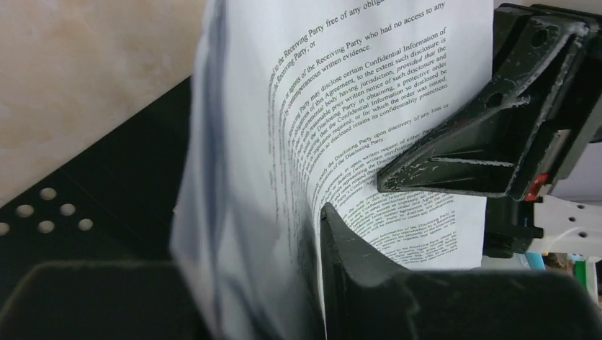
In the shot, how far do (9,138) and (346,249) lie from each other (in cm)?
23.1

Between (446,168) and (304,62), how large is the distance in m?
0.112

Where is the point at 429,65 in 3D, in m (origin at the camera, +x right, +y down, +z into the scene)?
(0.067, -0.054, 0.160)

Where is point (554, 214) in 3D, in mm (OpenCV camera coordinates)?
(307, 54, 368)

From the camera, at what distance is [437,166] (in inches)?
7.37

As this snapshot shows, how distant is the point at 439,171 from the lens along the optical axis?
7.46 inches

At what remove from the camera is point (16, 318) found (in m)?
0.031

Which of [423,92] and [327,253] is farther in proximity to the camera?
[423,92]

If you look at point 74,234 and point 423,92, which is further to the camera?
point 74,234

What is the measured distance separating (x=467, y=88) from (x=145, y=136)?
0.233 m

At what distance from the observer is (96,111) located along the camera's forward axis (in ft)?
0.757

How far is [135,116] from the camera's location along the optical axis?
247 millimetres

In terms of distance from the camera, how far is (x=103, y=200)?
0.744 feet

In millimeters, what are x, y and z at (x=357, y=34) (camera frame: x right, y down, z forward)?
(26, -62, 141)

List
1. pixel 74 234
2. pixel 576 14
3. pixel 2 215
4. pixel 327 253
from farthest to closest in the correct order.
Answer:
pixel 74 234 → pixel 2 215 → pixel 576 14 → pixel 327 253

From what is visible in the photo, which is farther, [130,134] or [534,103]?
[130,134]

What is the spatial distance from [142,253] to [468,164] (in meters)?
0.240

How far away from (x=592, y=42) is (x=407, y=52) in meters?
0.082

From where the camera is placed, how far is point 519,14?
0.518 ft

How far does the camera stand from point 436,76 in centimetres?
16.4

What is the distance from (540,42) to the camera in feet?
0.479

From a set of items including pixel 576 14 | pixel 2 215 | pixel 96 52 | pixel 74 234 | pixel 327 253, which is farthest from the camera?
pixel 96 52
